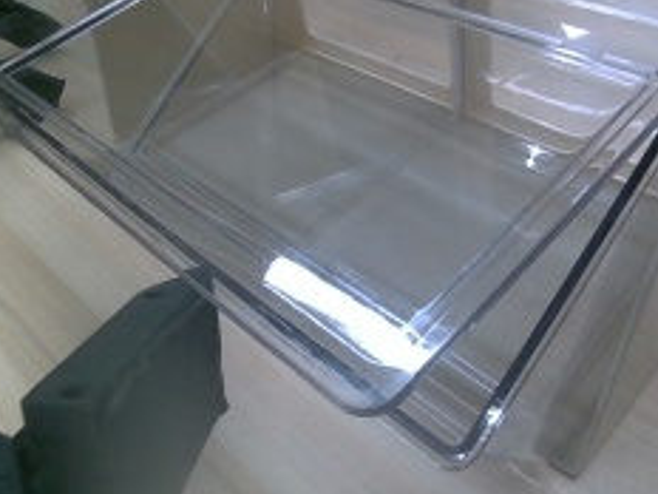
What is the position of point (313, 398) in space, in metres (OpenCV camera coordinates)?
(-0.005, 0.051, 0.209)

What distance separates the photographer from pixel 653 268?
130 mm

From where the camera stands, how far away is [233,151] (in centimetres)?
30.4

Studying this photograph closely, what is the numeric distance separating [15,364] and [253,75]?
18.9cm

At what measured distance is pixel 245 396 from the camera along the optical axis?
0.216 meters

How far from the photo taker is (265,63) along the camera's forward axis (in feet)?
1.152

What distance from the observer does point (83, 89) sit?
14.04 inches

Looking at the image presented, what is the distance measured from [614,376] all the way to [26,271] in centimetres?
24.4

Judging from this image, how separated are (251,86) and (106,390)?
0.291 meters

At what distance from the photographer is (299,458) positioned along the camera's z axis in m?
0.195

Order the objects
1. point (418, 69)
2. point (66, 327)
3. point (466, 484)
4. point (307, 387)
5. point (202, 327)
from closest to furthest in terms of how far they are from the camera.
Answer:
point (202, 327) → point (466, 484) → point (307, 387) → point (66, 327) → point (418, 69)

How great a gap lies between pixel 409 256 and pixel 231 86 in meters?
0.161

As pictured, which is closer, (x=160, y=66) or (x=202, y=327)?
(x=202, y=327)

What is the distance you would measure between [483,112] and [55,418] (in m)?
0.257

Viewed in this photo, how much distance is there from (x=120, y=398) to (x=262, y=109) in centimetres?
26.9

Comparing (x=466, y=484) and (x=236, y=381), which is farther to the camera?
(x=236, y=381)

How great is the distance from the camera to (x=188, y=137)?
1.046 ft

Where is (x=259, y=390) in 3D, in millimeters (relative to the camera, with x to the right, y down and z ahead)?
(-24, 50, 216)

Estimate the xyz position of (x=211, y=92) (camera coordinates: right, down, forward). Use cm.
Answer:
(-6.1, -8.2, 33.8)

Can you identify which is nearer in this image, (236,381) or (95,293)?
(236,381)

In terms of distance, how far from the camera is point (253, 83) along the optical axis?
1.121 feet

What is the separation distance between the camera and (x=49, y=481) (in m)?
0.069

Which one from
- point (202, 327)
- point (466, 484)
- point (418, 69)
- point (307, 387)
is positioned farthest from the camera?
point (418, 69)
